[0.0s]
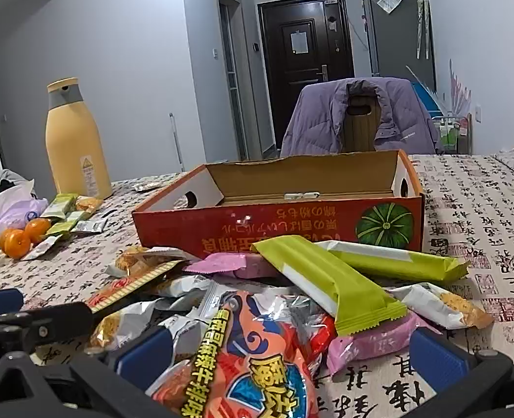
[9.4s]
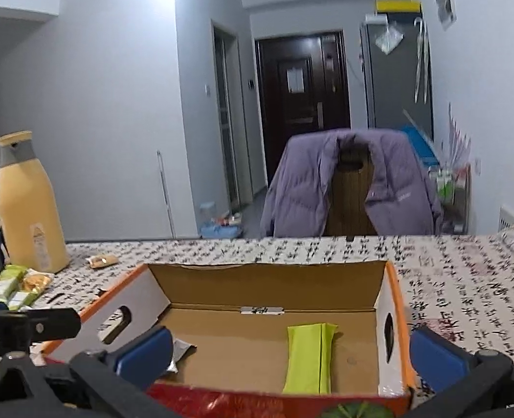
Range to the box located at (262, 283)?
0.46 m
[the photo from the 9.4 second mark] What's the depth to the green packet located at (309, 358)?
0.34 m
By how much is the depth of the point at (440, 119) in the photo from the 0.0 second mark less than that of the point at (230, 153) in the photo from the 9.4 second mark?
2.02 m
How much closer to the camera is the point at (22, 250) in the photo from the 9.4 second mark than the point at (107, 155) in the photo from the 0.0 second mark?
2.63 m
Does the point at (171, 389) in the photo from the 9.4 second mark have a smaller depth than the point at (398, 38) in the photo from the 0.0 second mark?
yes
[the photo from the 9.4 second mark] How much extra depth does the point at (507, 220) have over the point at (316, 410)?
1.03 m
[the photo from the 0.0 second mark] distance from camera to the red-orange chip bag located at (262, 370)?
0.19 m
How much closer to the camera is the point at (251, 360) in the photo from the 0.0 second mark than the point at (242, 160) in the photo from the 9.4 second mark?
4.02 m
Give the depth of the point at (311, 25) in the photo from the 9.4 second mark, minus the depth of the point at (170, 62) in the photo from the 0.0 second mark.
1.48 m
